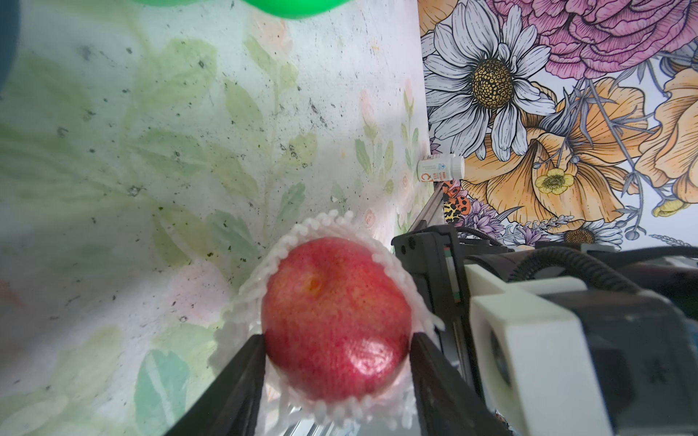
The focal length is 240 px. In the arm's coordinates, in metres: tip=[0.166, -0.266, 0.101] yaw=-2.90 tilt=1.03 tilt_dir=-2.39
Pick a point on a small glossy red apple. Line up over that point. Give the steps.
Small glossy red apple: pixel (336, 321)
Going straight down, the gripper lands at: (341, 349)
Gap right in the image: about -0.010 m
Gap up in the image: about 0.016 m
Image right, in the arm's axes = (cos(yaw), sin(yaw)) = (cos(-2.90), sin(-2.90)) = (-0.971, -0.239)
Image up, in the arm's axes = (-sin(yaw), cos(yaw)) = (0.239, -0.971)
Move = gap right * image right + gap up * image up = -0.010 * (-0.971, -0.239) + 0.016 * (0.239, -0.971) = (0.014, -0.013) m
New position = tip + move = (0.166, -0.266) + (0.014, -0.013) = (0.180, -0.279) m
Distance to move = sqrt(0.014^2 + (-0.013)^2) = 0.019 m
Already lined up (within 0.02 m)? 0.019 < 0.02, so yes
